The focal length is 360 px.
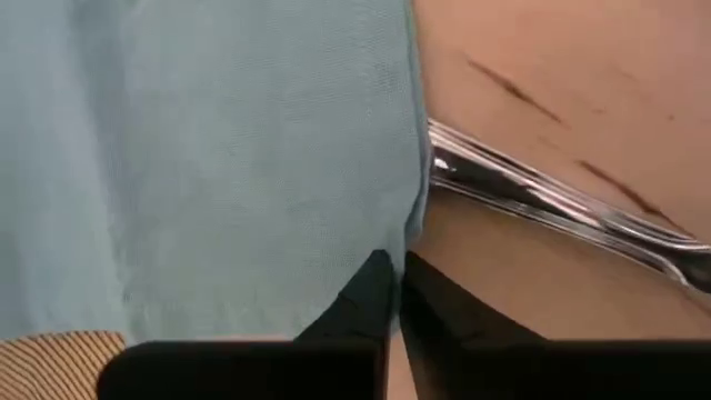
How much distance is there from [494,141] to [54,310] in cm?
19.9

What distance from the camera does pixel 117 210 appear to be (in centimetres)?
14.6

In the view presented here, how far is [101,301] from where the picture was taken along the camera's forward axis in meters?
0.15

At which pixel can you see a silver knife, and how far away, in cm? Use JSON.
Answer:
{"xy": [556, 206], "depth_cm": 10.1}

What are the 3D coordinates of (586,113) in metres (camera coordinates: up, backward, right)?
(0.024, -0.096, 0.062)

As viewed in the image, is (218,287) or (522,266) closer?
(522,266)

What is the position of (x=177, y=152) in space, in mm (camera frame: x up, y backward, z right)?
(19, -134, -67)

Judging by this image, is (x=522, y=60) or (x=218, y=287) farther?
(x=218, y=287)

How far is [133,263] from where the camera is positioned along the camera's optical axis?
0.15 metres

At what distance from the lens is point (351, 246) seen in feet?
0.39

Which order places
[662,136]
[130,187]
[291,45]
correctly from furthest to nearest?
[130,187], [291,45], [662,136]

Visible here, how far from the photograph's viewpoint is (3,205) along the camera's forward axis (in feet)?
0.54

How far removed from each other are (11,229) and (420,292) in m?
0.19

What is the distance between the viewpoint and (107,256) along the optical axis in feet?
0.49

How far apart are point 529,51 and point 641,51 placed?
0.03m

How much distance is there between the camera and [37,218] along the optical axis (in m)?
0.16

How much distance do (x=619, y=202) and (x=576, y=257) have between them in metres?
0.02

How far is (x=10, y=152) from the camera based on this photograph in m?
0.16
